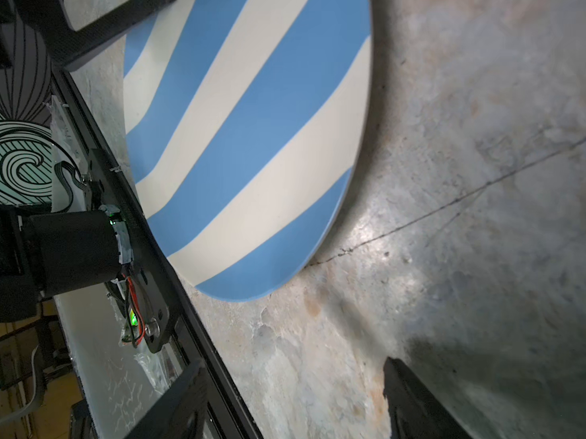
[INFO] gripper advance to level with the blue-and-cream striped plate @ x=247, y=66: 81 mm
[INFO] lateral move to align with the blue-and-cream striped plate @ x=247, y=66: left by 21 mm
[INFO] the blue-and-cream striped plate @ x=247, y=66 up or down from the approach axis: up
